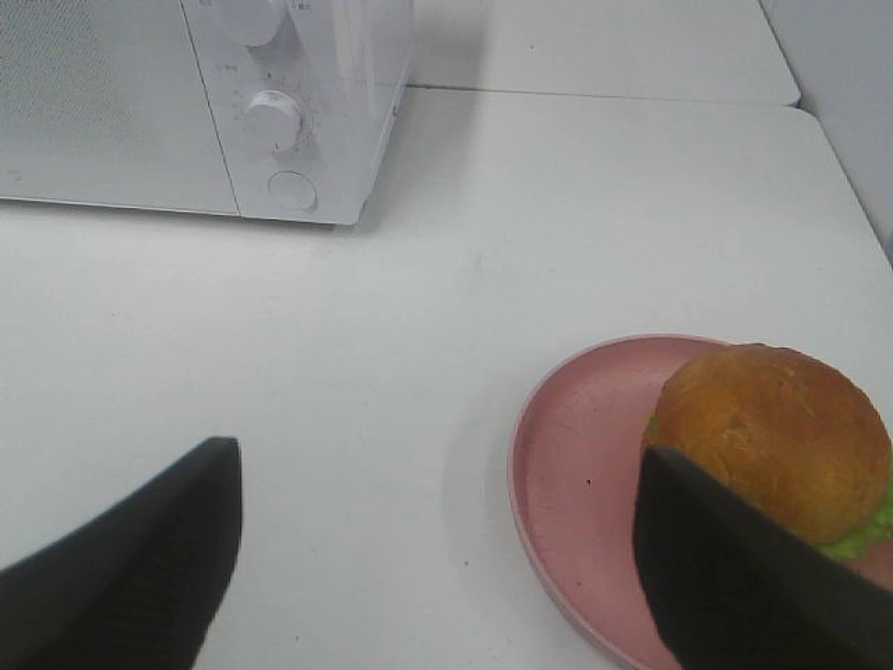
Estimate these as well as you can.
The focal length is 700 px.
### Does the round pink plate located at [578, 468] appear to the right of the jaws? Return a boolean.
True

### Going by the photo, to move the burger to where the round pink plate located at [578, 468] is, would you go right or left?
Left

